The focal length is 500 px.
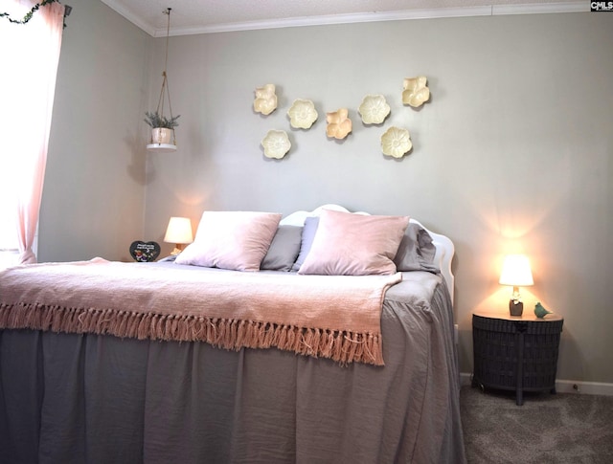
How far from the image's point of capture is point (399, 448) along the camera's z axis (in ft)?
5.18

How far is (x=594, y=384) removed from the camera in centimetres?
326

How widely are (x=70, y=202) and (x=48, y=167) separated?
27cm

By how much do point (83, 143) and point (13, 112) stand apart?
0.59m

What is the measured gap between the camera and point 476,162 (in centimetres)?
346

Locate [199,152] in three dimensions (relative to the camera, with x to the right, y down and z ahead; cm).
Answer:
(-85, -63, 400)

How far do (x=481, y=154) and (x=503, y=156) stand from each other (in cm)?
14

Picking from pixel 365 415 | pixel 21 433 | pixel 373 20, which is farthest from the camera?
pixel 373 20

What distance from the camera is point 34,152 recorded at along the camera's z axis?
9.52 ft

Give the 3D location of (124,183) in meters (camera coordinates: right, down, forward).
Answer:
(-1.39, -0.37, 3.85)

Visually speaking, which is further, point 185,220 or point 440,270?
point 185,220

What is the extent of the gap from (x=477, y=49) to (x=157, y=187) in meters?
2.63

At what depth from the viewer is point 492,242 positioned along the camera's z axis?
3416 millimetres

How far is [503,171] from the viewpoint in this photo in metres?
3.42

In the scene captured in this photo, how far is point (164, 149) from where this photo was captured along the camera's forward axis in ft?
12.3

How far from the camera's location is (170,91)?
408cm

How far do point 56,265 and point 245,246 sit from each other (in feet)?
3.41

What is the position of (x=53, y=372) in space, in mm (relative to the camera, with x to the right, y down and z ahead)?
(-960, 534, 1901)

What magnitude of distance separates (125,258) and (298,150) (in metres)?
1.57

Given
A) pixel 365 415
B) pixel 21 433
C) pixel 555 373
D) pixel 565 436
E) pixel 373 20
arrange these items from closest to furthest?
pixel 365 415 < pixel 21 433 < pixel 565 436 < pixel 555 373 < pixel 373 20

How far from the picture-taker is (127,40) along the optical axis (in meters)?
3.83

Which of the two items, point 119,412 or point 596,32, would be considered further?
point 596,32

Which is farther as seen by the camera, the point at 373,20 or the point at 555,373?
the point at 373,20
